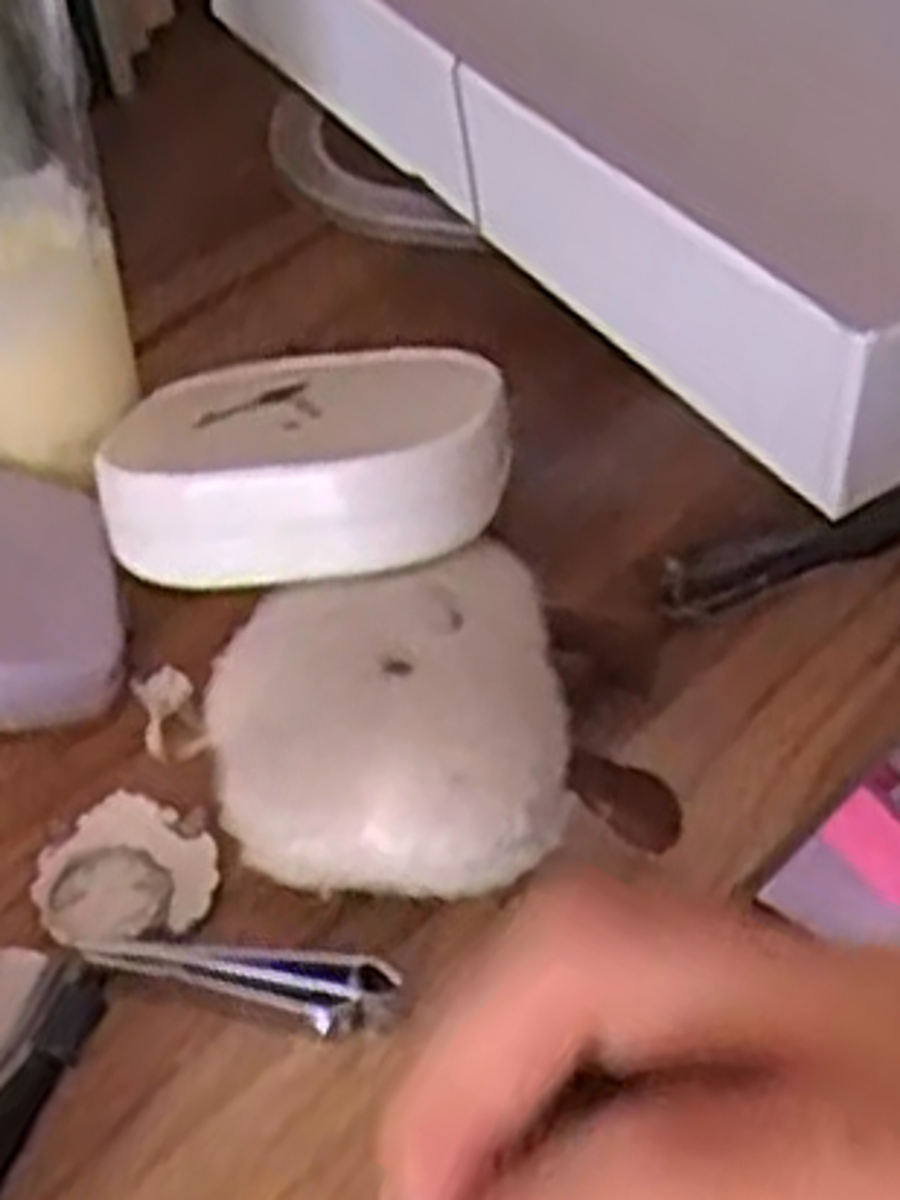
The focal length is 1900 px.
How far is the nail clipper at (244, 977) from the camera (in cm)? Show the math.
Edges: (78, 955), (403, 978)
Real span ≈ 5.7 cm
Span in the image = √((403 − 78)² + (978 − 955)²) = 326 px
Distance from the camera = focal length × real span ÷ span in the image = 1900 × 5.7 ÷ 326 = 33.2 cm
